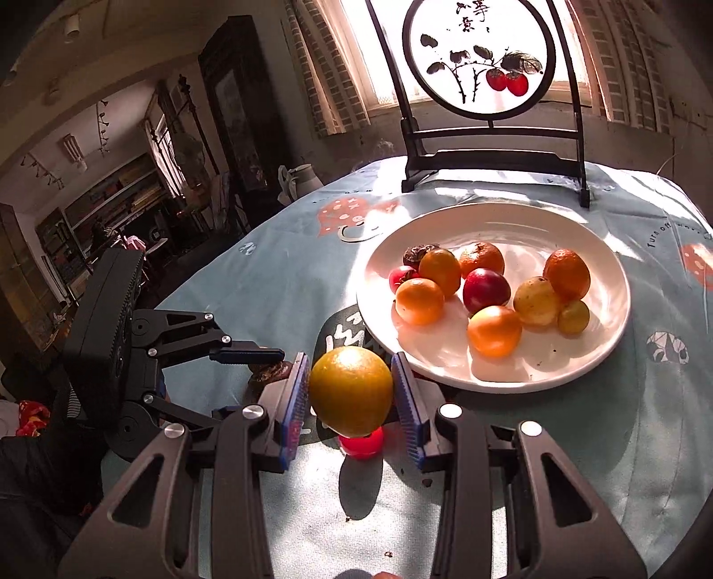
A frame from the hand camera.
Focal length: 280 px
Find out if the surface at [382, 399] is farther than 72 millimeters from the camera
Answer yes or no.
Yes
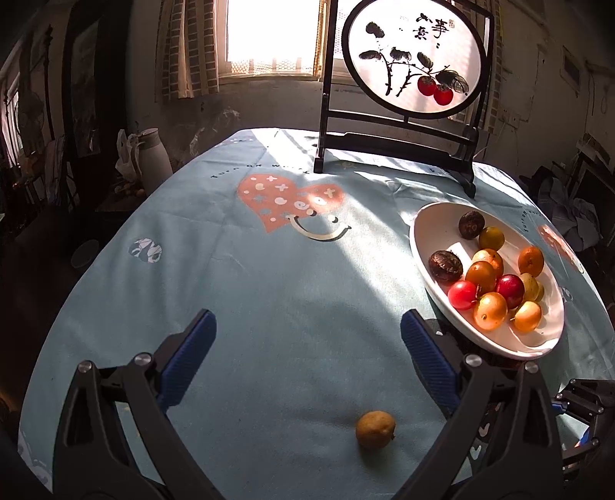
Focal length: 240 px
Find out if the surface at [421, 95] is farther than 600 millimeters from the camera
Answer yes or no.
No
